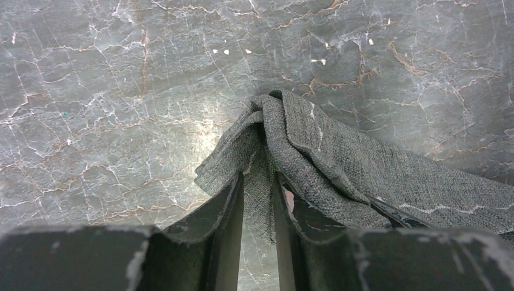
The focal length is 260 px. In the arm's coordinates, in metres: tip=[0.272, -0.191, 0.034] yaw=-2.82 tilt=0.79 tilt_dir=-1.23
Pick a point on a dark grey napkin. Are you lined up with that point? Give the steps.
Dark grey napkin: at (399, 177)
Going straight down, the gripper lands at: (258, 174)
Offset right in the picture ≈ 0.089 m
Offset up in the picture ≈ -0.003 m
Picture right, in the arm's axes = (cos(yaw), sin(yaw)) = (cos(-2.82), sin(-2.82)) = (-0.949, -0.316)
Picture up, in the arm's axes = (-sin(yaw), cos(yaw)) = (0.316, -0.949)
Move = offset right × picture right + offset up × picture up = 0.089 × (-0.949, -0.316) + (-0.003) × (0.316, -0.949) = (-0.085, -0.025) m
New position = tip + move = (0.272, -0.191) + (-0.085, -0.025) = (0.187, -0.216) m
Length of the move = √((-0.085)² + (-0.025)²) = 0.089 m
Lined up (within 0.02 m)? 0.089 ≥ 0.02, so no
